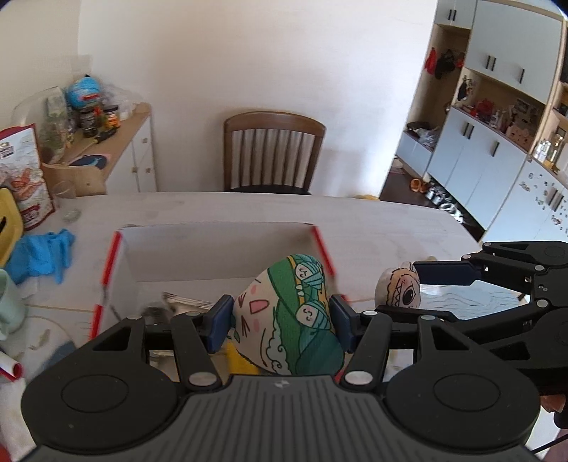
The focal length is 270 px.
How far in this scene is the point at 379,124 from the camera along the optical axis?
122.7cm

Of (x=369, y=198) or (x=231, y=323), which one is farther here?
(x=369, y=198)

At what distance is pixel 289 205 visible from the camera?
0.587 m

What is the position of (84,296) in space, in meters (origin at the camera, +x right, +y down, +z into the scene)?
(-0.313, 0.095, 0.330)

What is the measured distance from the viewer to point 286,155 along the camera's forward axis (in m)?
1.181

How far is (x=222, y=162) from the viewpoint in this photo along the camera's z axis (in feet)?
3.948

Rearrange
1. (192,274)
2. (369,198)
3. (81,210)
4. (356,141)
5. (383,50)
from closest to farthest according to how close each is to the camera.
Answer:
(192,274), (81,210), (383,50), (356,141), (369,198)

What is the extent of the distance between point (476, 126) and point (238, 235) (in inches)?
97.71

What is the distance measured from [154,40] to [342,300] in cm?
113.7

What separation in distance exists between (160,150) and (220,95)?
36.8cm

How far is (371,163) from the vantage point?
1389mm

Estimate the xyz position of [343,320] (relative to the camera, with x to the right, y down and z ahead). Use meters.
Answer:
(0.028, 0.037, 0.112)

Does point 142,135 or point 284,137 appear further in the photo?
point 284,137

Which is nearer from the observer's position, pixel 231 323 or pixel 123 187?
pixel 231 323

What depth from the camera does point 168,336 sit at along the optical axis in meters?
0.087

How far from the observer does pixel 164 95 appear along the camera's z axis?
91.7 cm

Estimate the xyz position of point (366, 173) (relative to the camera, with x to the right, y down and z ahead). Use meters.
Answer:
(0.479, -0.358, 1.426)

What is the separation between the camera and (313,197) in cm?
62.9

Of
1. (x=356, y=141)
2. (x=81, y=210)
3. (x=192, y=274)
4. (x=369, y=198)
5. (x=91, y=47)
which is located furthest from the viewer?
(x=369, y=198)

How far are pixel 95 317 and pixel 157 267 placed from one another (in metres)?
0.155

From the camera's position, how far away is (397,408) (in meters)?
0.046

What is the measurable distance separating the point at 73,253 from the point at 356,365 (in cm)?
51.8

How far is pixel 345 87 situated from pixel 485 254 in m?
1.151
